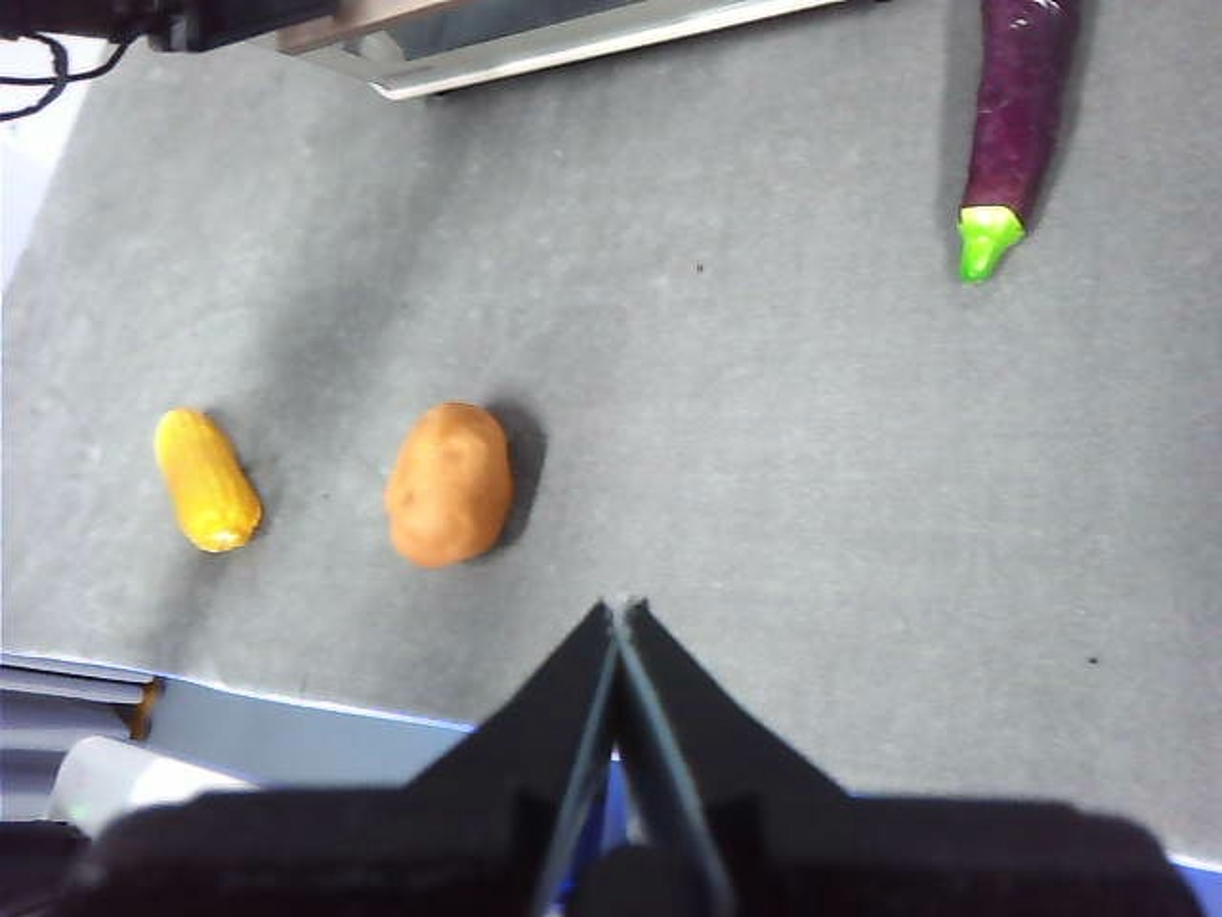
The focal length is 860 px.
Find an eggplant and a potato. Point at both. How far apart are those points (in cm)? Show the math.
Eggplant: at (1028, 33), depth: about 37.8 cm
Potato: at (451, 478), depth: about 43.9 cm
Offset in the image plane: about 33.0 cm
Depth offset = 43.9 - 37.8 = 6.1 cm
Distance = sqrt(offset in the image plane^2 + depth offset^2) = sqrt(33.0^2 + 6.1^2) = 33.6 cm
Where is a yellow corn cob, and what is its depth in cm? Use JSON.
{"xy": [214, 497], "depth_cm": 54.8}
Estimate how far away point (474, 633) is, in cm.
46.4
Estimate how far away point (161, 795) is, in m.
0.538
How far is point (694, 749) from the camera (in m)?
0.086
